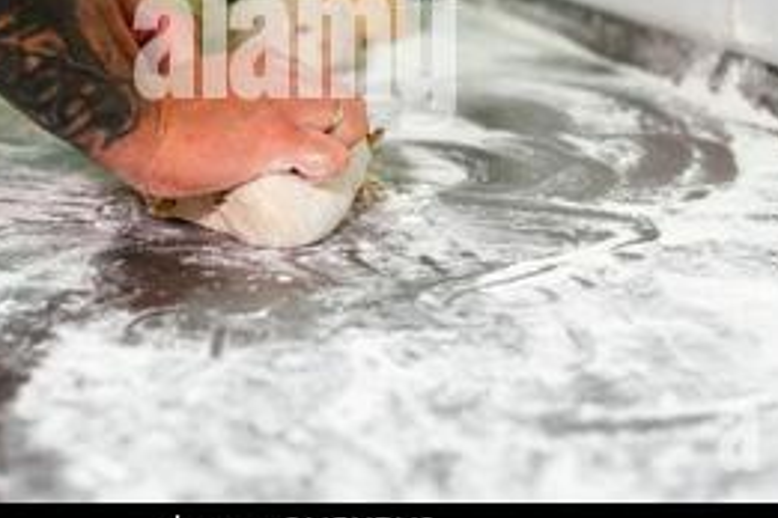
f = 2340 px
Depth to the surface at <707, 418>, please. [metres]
Along the camera's viewing axis, the surface at <707, 418> is 1.66 m out.
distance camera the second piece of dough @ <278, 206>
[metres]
The camera is separated from the second piece of dough @ <278, 206> by 1.97 m.
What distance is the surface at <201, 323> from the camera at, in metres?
Along the camera's viewing axis, the surface at <201, 323> is 1.82 m out.
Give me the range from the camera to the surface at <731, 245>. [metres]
The surface at <731, 245> sits 1.96 m from the camera.
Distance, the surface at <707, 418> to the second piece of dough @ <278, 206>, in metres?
A string stretched from the surface at <707, 418> to the second piece of dough @ <278, 206> would measure 0.45 m.
